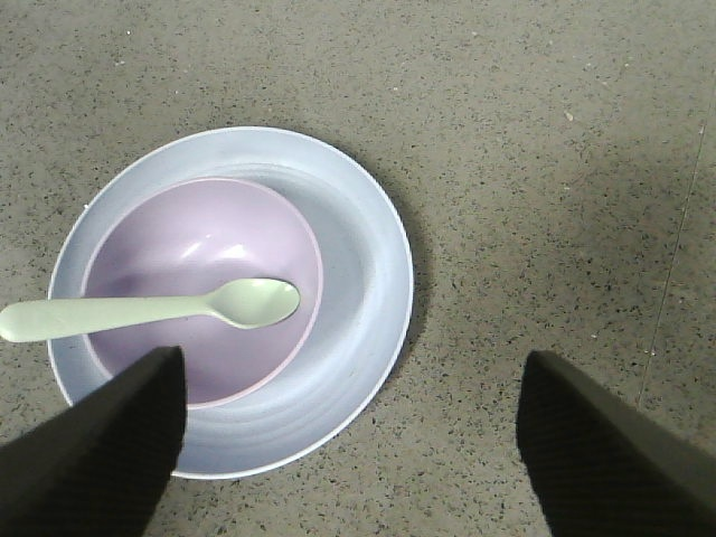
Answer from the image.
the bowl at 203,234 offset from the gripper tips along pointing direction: 240 mm
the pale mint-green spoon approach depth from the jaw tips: 207 mm
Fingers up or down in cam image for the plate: down
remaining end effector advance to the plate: 150 mm
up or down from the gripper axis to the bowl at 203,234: down
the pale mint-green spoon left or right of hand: left
